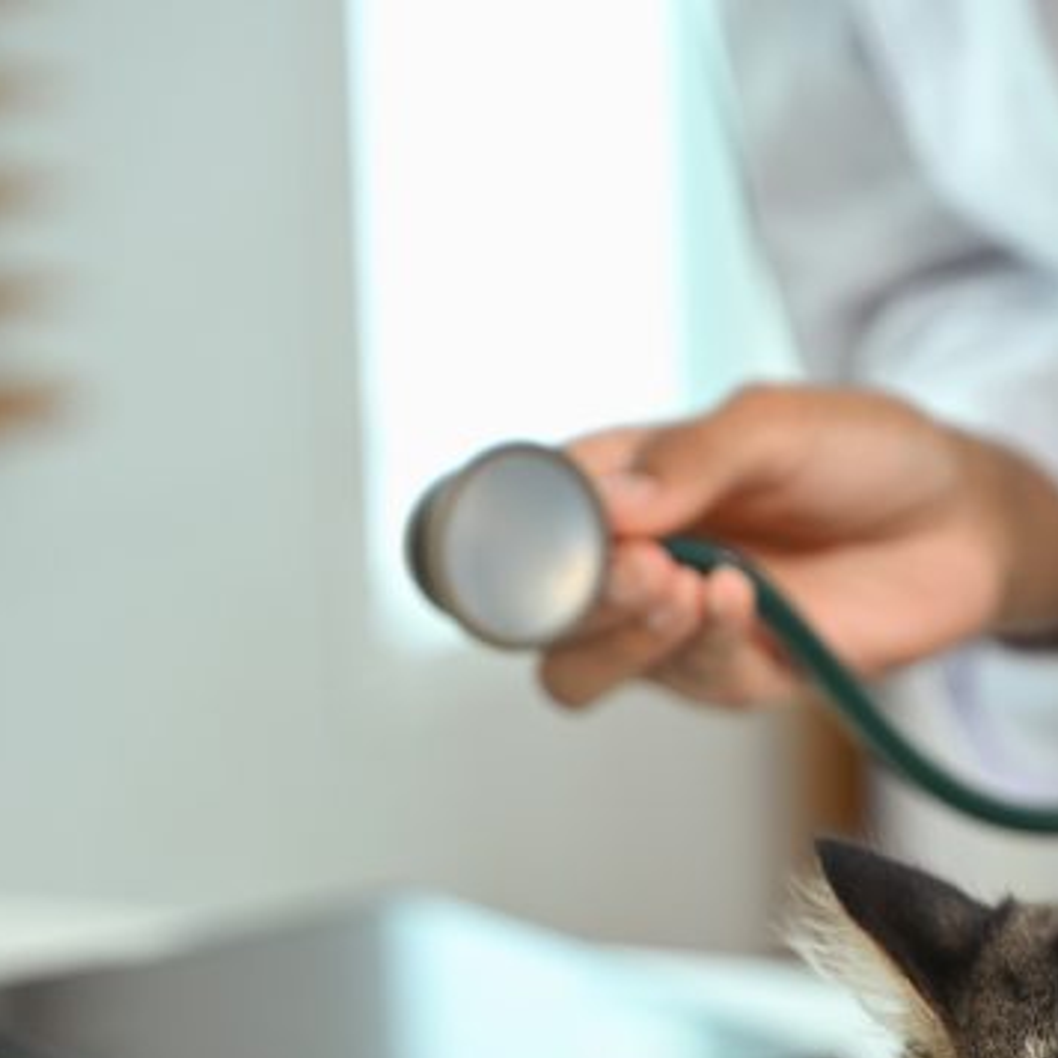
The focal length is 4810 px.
**Next, the distance between the tablet @ 370,1041 and the stethoscope chest piece @ 509,545. (in centimeters) Return JSON.**
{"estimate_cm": 30}

**Which would the camera see as farther away: the stethoscope chest piece or the tablet? Return JSON.**
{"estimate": "tablet"}

**If you stretched a string from the spot at 1011,994 straight to the spot at 456,521, how long would it be? (in centimeters) Return JSON.**
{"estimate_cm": 18}

**Distance of the spot at 456,521 from the lens? (in centimeters) Return JSON.**
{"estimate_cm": 108}

**How far does the spot at 860,54 lie from the point of view of this shot? (in centimeters) Return JSON.**
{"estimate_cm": 138}

**From where the camera sits, does the spot at 447,982 lie nearer than the spot at 1011,994? Return JSON.**
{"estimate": false}

